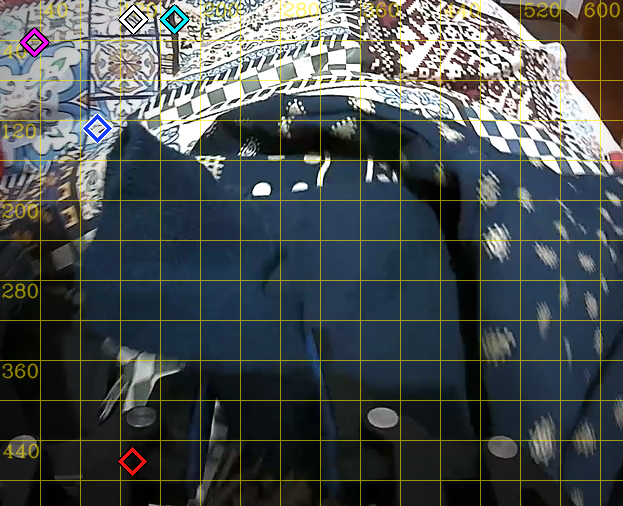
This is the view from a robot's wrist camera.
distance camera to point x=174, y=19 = 33 cm
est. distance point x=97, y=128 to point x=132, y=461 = 32 cm
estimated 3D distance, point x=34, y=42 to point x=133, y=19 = 10 cm
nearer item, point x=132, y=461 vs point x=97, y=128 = point x=132, y=461
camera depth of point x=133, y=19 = 31 cm
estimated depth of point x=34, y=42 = 26 cm
